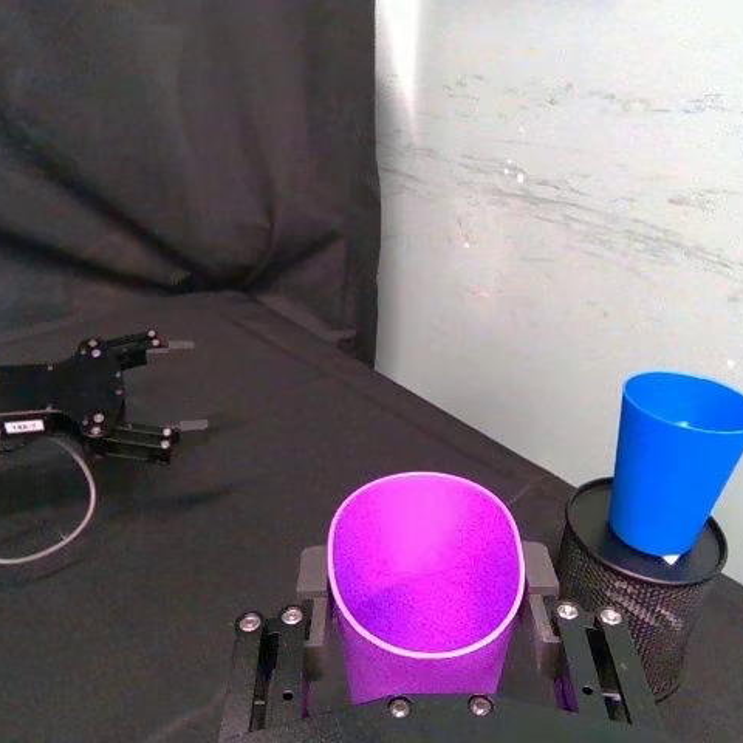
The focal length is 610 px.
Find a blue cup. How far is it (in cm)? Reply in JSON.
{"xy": [681, 465], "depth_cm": 28.2}
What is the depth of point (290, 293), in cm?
88.6
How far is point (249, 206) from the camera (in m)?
0.80
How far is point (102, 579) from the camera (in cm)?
40.8
